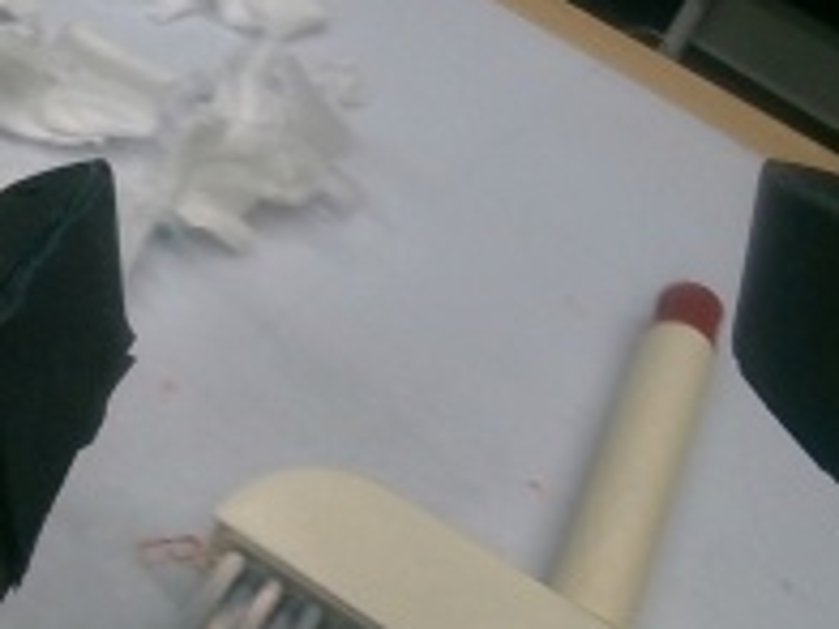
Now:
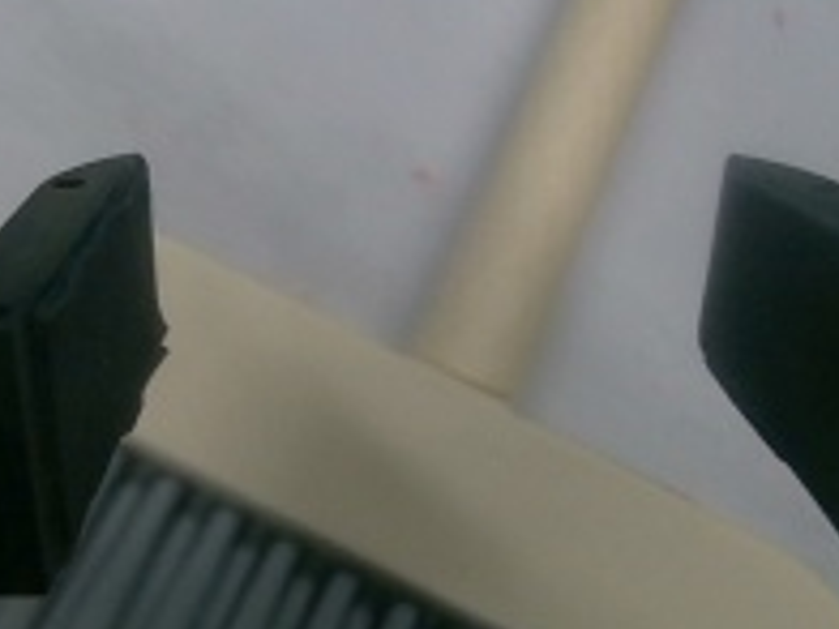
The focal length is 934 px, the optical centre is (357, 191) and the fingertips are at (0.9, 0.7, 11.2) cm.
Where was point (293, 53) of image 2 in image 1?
[440, 389]
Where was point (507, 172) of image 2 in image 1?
[603, 483]
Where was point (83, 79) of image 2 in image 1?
[298, 388]
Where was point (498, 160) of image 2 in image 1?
[592, 477]
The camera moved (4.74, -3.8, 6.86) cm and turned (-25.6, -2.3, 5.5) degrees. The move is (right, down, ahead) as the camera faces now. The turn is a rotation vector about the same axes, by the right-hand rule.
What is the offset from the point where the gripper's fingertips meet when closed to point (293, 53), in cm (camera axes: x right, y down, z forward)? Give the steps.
Match in image 1: (440, 389)
Lens distortion: small
Without the rotation = (440, 389) rotated by (25.6, 2.3, -5.5) degrees = (478, -46)
Shift in x = 478 - 293 = 185 px
Pixels from centre = 478 - 357 = 121 px
Depth = (focal length · move right - pixels from centre · move ahead) / shift = (934 · 4.74 - 121 · 6.86) / 185 = (4427.16 - 830.06) / 185 = 3597.1 / 185 = 19.4 cm
Right of the camera = (x - centre x) · depth / focal length = (293 - 357) · 19.4 / 934 = -1.3 cm
Down from the camera = (y - centre y) · depth / focal length = (53 - 191) · 19.4 / 934 = -2.9 cm
From the fingertips = (right, down, depth) - fingertips = (-1.3, -2.9, 19.4) - (0.9, 0.7, 11.2) = (-2.2, -3.6, 8.2) cm
Between the fingers? no
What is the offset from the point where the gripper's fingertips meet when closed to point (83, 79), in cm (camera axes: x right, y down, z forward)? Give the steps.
Match in image 1: (298, 388)
Lens distortion: small
Without the rotation = (298, 388) rotated by (25.6, 2.3, -5.5) degrees = (335, -33)
Shift in x = 335 - 83 = 252 px
Pixels from centre = 335 - 357 = -22 px
Depth = (focal length · move right - pixels from centre · move ahead) / shift = (934 · 4.74 - (-22) · 6.86) / 252 = (4427.16 - (-150.92)) / 252 = 4578.08 / 252 = 18.2 cm
Right of the camera = (x - centre x) · depth / focal length = (83 - 357) · 18.2 / 934 = -5.3 cm
Down from the camera = (y - centre y) · depth / focal length = (79 - 191) · 18.2 / 934 = -2.2 cm
From the fingertips = (right, down, depth) - fingertips = (-5.3, -2.2, 18.2) - (0.9, 0.7, 11.2) = (-6.2, -2.9, 7.0) cm
Between the fingers? no
